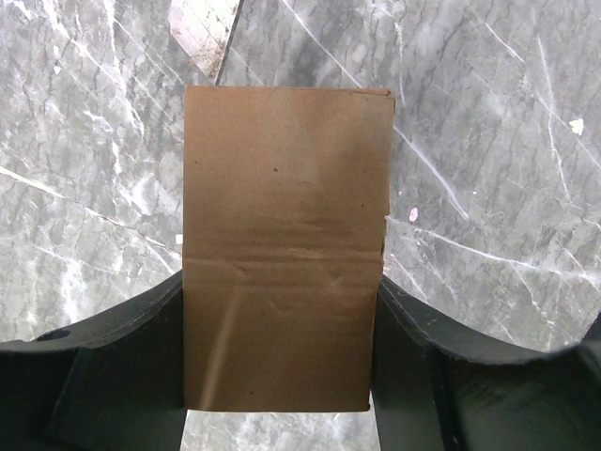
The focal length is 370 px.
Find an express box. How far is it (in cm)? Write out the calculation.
Position in the image: (286, 188)
Edge pixels: (283, 411), (289, 88)
Apparent size = sqrt((289 - 283)^2 + (411 - 88)^2) = 323 px
Physical size: about 9.9 cm
Depth = focal length * physical size / apparent size = 370 * 9.9 / 323 = 11.3 cm
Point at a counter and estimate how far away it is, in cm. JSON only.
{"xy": [488, 141], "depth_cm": 21.4}
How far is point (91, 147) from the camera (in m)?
0.219
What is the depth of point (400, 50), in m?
0.208
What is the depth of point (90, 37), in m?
0.210
